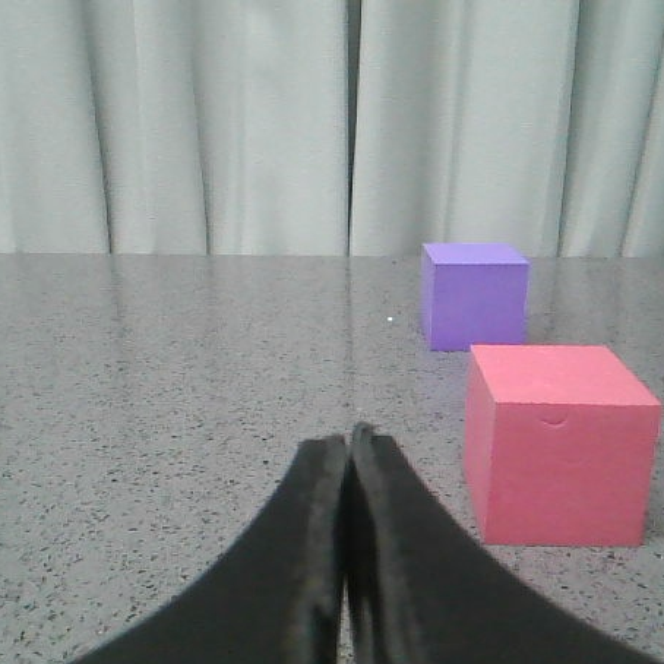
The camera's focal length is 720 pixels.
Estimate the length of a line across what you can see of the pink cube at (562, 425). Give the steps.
True span ~ 7.9 cm
Endpoints: (559, 545), (564, 347)
Apparent span = sqrt((564 - 559)**2 + (545 - 347)**2) = 198 px
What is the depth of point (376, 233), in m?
0.71
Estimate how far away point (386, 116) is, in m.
0.68
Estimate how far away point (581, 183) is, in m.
0.71
